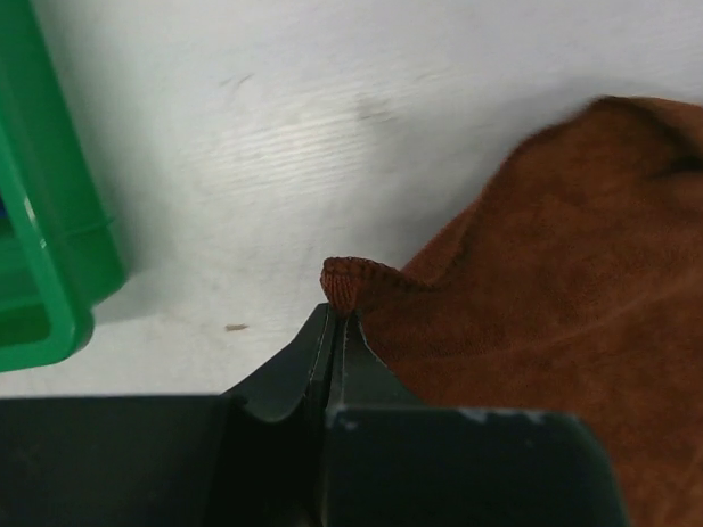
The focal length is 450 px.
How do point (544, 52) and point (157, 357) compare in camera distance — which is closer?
point (544, 52)

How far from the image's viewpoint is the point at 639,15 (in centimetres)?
18.6

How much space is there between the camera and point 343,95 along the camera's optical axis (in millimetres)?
204

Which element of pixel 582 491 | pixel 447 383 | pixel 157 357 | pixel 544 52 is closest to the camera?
pixel 582 491

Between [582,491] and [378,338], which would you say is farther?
[378,338]

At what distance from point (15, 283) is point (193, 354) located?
104mm

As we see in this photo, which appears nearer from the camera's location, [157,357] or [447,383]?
[447,383]

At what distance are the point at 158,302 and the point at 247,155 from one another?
9.3 cm

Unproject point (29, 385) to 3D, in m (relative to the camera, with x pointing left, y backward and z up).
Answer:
(0.189, -0.259, -0.071)

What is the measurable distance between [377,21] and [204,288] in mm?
153

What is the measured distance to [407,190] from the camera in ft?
0.698

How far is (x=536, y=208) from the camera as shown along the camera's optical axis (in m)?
0.206

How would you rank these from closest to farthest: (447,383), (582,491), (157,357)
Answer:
1. (582,491)
2. (447,383)
3. (157,357)

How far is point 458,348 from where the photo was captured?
218 mm

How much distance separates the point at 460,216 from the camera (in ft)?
0.680

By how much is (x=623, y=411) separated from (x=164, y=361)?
0.242 m

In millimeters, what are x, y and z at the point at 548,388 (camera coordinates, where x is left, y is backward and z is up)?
(-98, -221, -62)

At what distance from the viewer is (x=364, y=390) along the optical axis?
0.080 m

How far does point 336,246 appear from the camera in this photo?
22.2cm

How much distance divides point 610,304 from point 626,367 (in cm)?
4.0

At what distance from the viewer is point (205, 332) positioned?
0.240 m

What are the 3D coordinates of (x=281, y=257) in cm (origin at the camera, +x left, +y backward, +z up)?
(3.5, -22.6, 0.3)

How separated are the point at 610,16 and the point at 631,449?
0.670 ft
